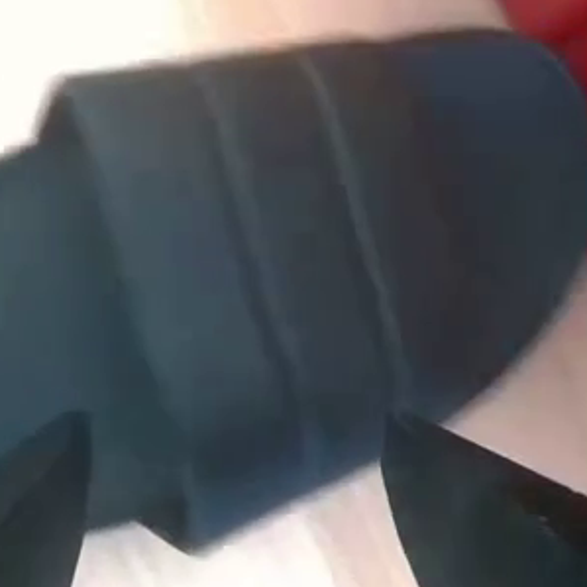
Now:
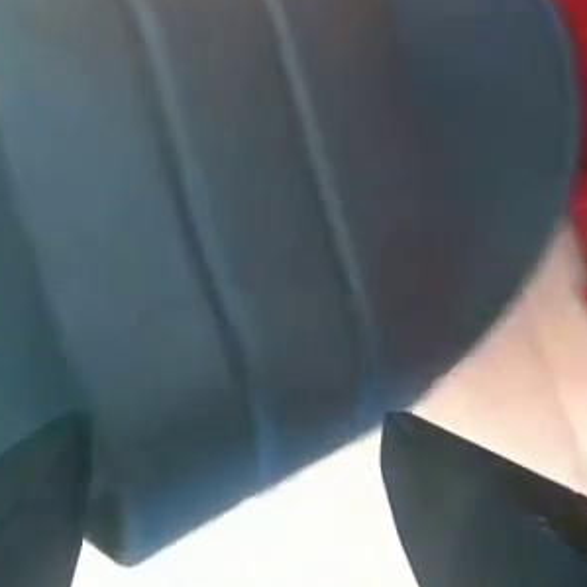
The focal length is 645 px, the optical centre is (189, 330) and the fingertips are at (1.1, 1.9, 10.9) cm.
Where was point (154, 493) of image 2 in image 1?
[215, 491]
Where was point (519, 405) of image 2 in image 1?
[553, 435]
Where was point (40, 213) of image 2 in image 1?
[133, 258]
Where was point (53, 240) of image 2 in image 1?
[143, 281]
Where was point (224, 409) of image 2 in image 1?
[274, 414]
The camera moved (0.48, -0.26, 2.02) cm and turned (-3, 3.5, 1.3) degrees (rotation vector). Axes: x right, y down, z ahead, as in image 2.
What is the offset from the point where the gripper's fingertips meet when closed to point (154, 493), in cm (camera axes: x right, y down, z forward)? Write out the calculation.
In image 1: (215, 491)
Lens distortion: small
With the camera's turn undone = (215, 491) rotated by (3, -3.5, -1.3) degrees = (179, 455)
Shift in y = 455 − 493 = -38 px
Pixels from centre = 455 − 330 = 125 px
Depth = (focal length × move down − pixels from centre × move ahead) ÷ shift = (645 × (-0.26) − 125 × 2.02) ÷ (-38) = (-167.7 − 252.5) ÷ (-38) = -420.2 ÷ (-38) = 11.1 cm
Right of the camera = (x − centre x) × depth ÷ focal length = (154 − 189) × 11.1 ÷ 645 = -0.6 cm
Down from the camera = (y − centre y) × depth ÷ focal length = (493 − 330) × 11.1 ÷ 645 = 2.8 cm
From the fingertips = (right, down, depth) − fingertips = (-0.6, 2.8, 11.1) − (1.1, 1.9, 10.9) = (-1.7, 0.9, 0.2) cm
Would the fingertips close on that exact spot? yes
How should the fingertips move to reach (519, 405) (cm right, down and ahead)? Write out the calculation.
In image 1: (553, 435)
Lens distortion: small
With the camera's turn undone = (553, 435) rotated by (3, -3.5, -1.3) degrees = (502, 390)
Shift in x = 502 − 519 = -17 px
Pixels from centre = 502 − 189 = 313 px
Depth = (focal length × move right − pixels from centre × move ahead) ÷ shift = (645 × 0.48 − 313 × 2.02) ÷ (-17) = (309.6 − 632.26) ÷ (-17) = -322.66 ÷ (-17) = 19.0 cm
Right of the camera = (x − centre x) × depth ÷ focal length = (519 − 189) × 19.0 ÷ 645 = 9.7 cm
Down from the camera = (y − centre y) × depth ÷ focal length = (405 − 330) × 19.0 ÷ 645 = 2.2 cm
From the fingertips = (right, down, depth) − fingertips = (9.7, 2.2, 19.0) − (1.1, 1.9, 10.9) = (8.6, 0.3, 8.1) cm
Would the fingertips close on that exact spot? no
